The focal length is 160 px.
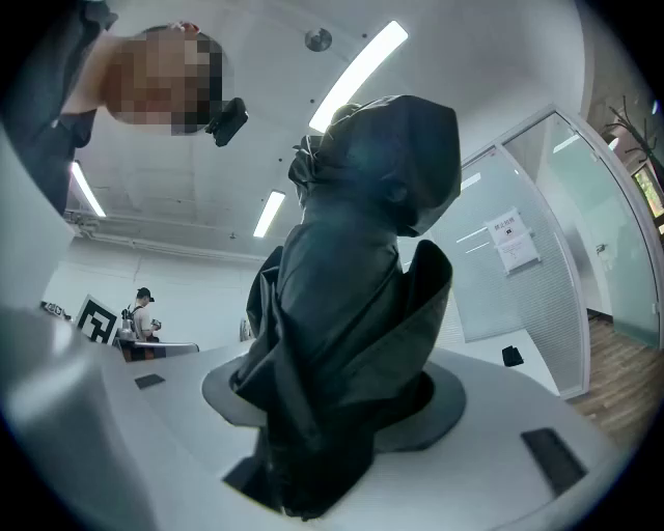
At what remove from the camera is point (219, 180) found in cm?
223.5

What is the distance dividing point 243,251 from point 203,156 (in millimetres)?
2210

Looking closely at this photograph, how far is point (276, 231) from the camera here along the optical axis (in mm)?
3650

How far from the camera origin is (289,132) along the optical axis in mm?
1792

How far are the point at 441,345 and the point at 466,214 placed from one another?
48.22 inches

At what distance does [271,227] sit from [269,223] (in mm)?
1284

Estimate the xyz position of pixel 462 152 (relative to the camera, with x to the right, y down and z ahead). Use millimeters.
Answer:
(1278, -1086, 1105)

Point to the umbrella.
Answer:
(354, 312)

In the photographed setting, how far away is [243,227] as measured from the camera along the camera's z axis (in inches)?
132.82

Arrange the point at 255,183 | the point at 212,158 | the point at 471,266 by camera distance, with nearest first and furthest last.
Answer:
the point at 471,266, the point at 212,158, the point at 255,183

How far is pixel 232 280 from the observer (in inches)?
124.19

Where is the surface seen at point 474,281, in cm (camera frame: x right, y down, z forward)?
(118.8, 16.1, 105.5)

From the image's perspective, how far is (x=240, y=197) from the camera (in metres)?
2.682

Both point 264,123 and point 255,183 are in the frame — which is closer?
point 264,123

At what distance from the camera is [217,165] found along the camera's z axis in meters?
1.978

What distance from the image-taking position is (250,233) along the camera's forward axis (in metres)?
3.070

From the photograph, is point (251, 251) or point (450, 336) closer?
point (450, 336)

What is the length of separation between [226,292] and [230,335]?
89.9cm
